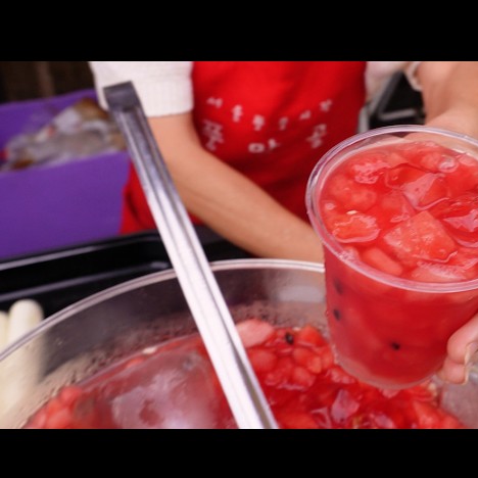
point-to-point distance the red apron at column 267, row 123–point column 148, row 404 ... 432 millimetres.
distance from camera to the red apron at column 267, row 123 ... 1002 millimetres.
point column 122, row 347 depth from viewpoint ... 704 millimetres.
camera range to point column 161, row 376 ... 691 millimetres.
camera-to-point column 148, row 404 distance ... 668 millimetres.
